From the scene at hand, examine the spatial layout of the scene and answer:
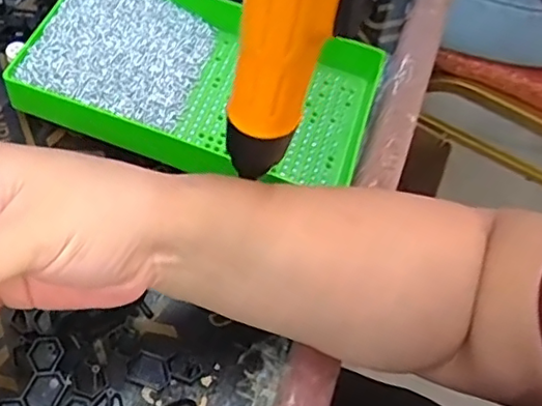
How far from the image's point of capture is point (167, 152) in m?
0.411

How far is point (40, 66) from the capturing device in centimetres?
41.1

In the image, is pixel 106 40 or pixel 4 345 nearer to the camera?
pixel 4 345

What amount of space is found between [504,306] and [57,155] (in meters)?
0.247

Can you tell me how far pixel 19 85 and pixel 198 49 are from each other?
0.473 ft

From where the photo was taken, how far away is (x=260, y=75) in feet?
0.817

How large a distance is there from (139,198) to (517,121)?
94.2cm

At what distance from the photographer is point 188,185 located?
0.910 ft

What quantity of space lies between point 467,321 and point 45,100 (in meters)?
0.294

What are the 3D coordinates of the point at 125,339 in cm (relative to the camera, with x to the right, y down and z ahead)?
(-8.8, 8.2, 36.0)

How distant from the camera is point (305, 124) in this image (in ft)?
1.546

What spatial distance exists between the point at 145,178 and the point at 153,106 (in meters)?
0.175

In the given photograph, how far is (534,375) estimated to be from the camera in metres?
0.344

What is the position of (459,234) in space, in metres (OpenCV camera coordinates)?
(0.102, 0.018, 0.376)

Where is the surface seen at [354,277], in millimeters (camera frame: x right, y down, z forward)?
(39, 37, 321)

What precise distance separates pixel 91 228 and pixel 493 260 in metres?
0.240

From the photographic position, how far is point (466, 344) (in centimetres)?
38.2

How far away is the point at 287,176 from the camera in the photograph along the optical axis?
0.445 meters

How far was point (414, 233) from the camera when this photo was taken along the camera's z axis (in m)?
0.348
